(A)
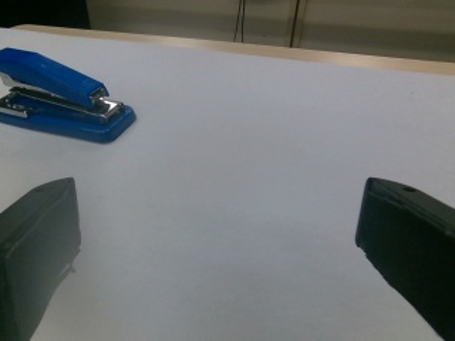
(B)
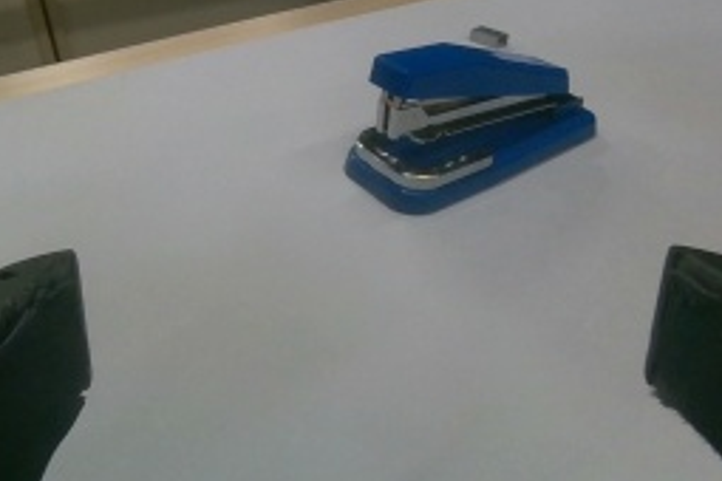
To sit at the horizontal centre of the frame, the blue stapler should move left.
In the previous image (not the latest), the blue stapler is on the left.
